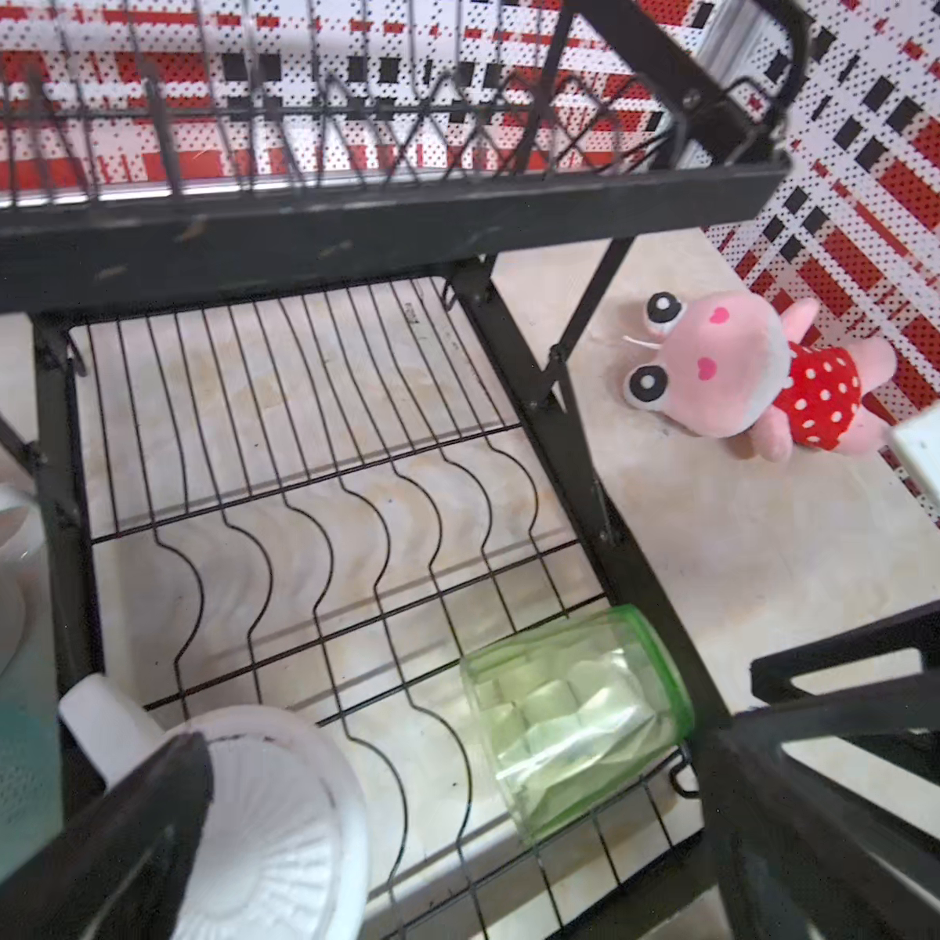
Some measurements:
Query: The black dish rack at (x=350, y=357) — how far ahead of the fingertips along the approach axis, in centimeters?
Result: The fingertips would come level with the black dish rack at (x=350, y=357) after a forward move of 31.9 cm.
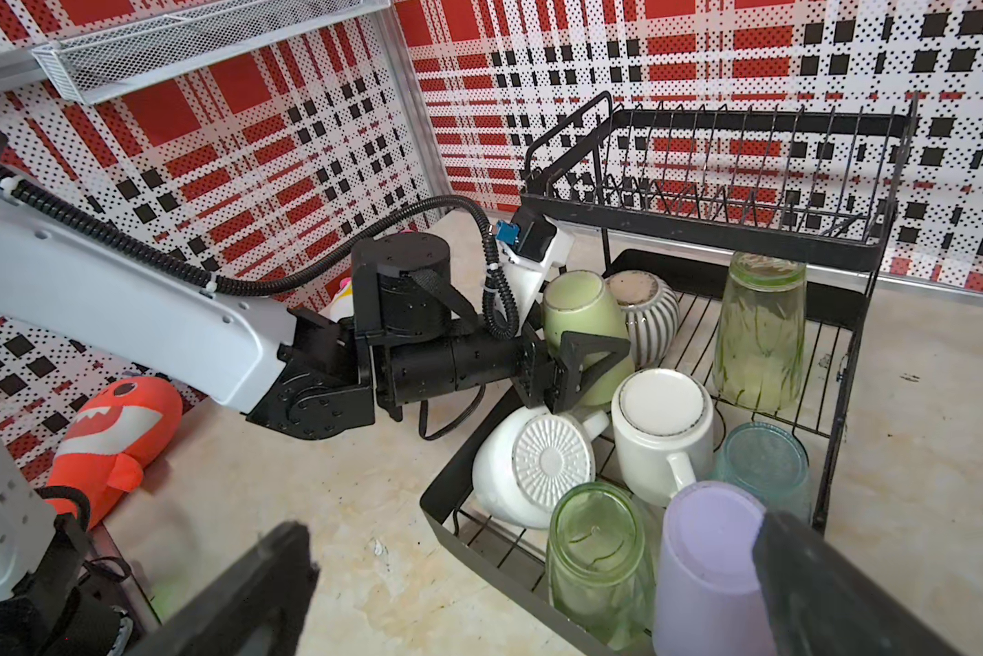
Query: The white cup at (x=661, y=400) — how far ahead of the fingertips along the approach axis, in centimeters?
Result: The fingertips would come level with the white cup at (x=661, y=400) after a forward move of 25.1 cm.
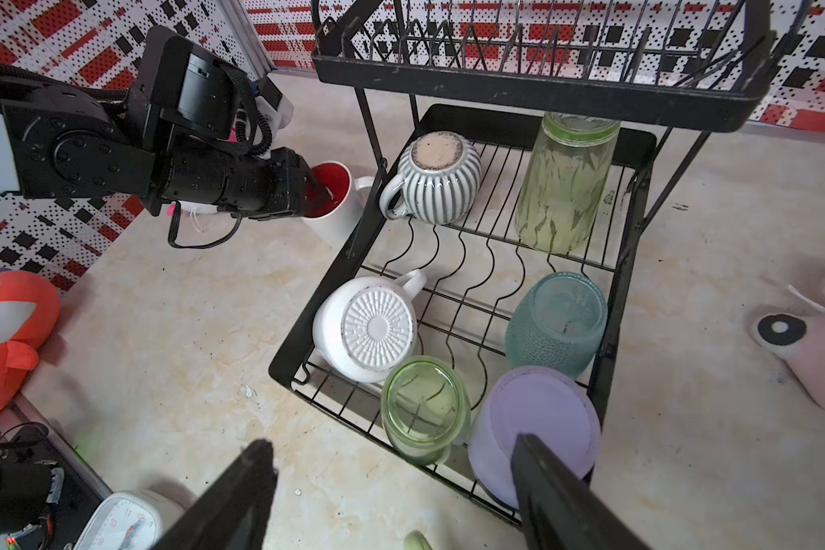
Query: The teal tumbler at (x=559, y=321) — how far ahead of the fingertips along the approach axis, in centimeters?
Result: The fingertips would come level with the teal tumbler at (x=559, y=321) after a forward move of 14.8 cm.
